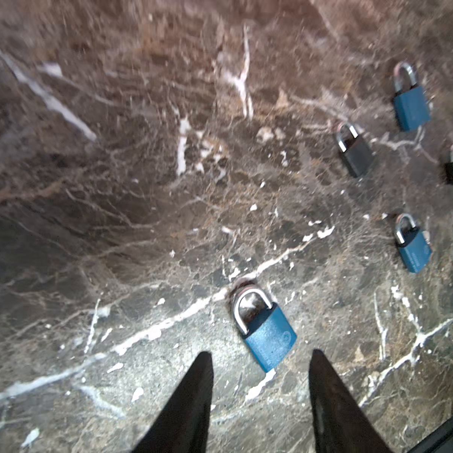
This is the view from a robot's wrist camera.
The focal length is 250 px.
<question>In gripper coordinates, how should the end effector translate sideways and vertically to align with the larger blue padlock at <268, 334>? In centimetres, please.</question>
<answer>1 cm right and 7 cm down</answer>
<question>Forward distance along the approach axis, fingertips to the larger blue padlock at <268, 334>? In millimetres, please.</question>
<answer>~77 mm</answer>
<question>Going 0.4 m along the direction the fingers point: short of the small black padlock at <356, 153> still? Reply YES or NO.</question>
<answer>NO</answer>
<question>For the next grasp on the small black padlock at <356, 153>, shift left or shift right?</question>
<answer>Right</answer>
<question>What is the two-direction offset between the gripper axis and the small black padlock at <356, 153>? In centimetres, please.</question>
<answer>10 cm right and 3 cm up</answer>
